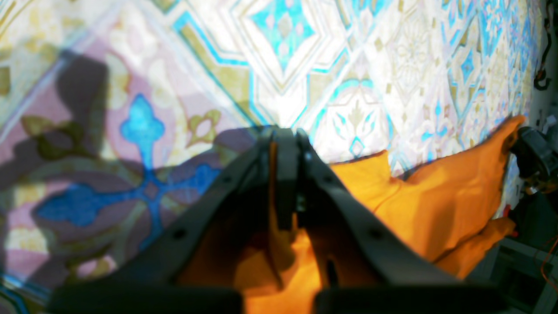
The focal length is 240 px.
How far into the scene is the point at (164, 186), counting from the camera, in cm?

9.4 centimetres

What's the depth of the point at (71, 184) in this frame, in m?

0.077 metres

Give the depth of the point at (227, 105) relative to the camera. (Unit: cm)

10.3 centimetres

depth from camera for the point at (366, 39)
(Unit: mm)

149 millimetres

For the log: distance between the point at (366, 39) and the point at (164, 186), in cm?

14.4 centimetres

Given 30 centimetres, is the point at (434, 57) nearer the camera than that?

yes

